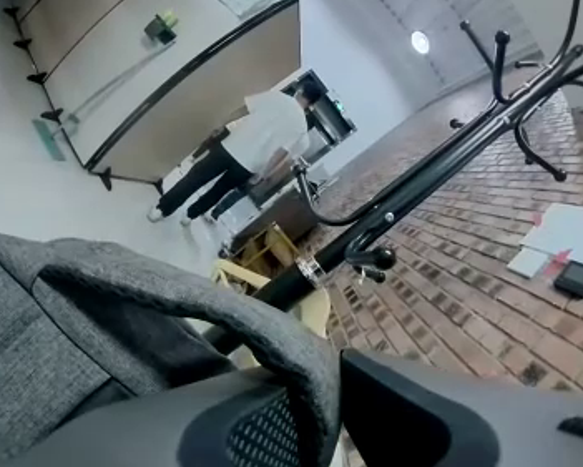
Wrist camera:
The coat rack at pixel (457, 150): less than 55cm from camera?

yes

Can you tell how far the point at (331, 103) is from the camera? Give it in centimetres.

It's 509.2cm away.

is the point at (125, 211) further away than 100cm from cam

yes

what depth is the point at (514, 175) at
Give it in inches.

Estimated at 33.0in.

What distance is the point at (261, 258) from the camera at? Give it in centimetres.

Looks like 196.1cm.

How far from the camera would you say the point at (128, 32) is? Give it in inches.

Around 48.6in.

